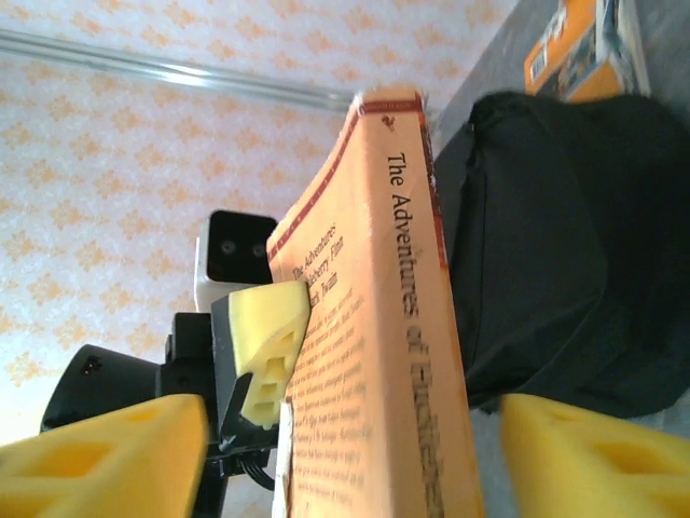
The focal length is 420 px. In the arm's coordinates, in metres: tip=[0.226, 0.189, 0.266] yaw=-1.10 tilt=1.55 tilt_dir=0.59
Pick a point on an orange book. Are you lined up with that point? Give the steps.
Orange book: at (382, 434)
Spot straight below the gripper: (368, 416)
Error right in the picture ≈ 0.003 m
Error up in the picture ≈ -0.006 m
Picture right, in the arm's axes = (cos(yaw), sin(yaw)) = (cos(-1.10), sin(-1.10)) = (0.454, -0.891)
Picture up, in the arm's axes = (-sin(yaw), cos(yaw)) = (0.891, 0.454)
Move = error right · picture right + error up · picture up = 0.003 · (0.454, -0.891) + (-0.006) · (0.891, 0.454) = (-0.004, -0.005) m
Target = tip + move = (0.226, 0.189) + (-0.004, -0.005) = (0.222, 0.184) m
Length of the move = √((-0.004)² + (-0.005)²) = 0.006 m
Lined up (within 0.02 m)? 0.006 < 0.02, so yes
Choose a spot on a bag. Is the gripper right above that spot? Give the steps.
Bag: at (564, 196)
Spot straight below the gripper: (368, 416)
Error right in the picture ≈ -0.028 m (measured in the arm's xy plane; from this camera angle, the point appears right of the landing spot)
Error up in the picture ≈ 0.251 m
Picture right, in the arm's axes = (cos(yaw), sin(yaw)) = (cos(-1.10), sin(-1.10)) = (0.454, -0.891)
Picture up, in the arm's axes = (-sin(yaw), cos(yaw)) = (0.891, 0.454)
Move = error right · picture right + error up · picture up = -0.028 · (0.454, -0.891) + 0.251 · (0.891, 0.454) = (0.211, 0.139) m
Target = tip + move = (0.226, 0.189) + (0.211, 0.139) = (0.437, 0.328) m
Length of the move = √(0.211² + 0.139²) = 0.253 m
Lined up (within 0.02 m)? 0.253 ≥ 0.02, so no
